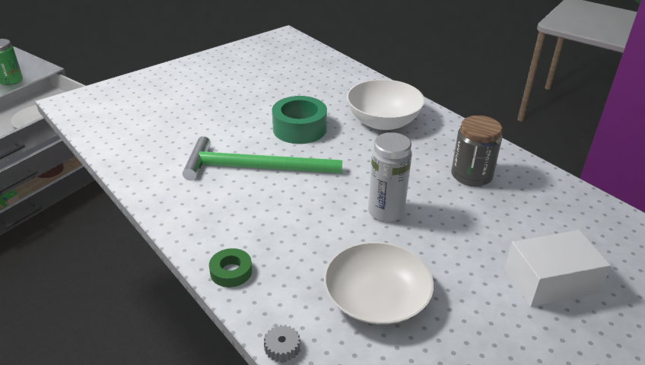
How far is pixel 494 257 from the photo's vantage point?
94.3cm

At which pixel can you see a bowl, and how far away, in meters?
(385, 103), 1.304 meters

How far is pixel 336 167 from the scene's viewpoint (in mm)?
1101

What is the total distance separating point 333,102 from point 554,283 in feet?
2.17

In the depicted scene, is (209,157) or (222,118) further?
(222,118)

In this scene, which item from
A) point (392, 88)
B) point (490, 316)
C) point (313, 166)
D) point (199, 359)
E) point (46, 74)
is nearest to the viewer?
point (490, 316)

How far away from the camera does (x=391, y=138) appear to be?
3.116 ft

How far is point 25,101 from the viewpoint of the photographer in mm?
2117

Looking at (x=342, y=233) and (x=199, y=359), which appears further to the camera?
(x=199, y=359)

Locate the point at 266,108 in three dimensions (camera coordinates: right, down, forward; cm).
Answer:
(-12.4, -16.4, 130.7)

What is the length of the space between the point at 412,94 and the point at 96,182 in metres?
1.53

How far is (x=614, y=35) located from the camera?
94.18 inches

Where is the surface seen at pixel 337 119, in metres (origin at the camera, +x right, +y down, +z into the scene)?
(0.032, -0.137, 1.274)

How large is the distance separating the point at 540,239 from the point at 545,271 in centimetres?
6.8

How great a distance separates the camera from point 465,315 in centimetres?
84.9

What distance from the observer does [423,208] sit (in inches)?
40.83

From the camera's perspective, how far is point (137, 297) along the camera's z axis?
6.115 ft

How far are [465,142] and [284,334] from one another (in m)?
0.48

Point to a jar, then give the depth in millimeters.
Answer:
(389, 176), 943 millimeters
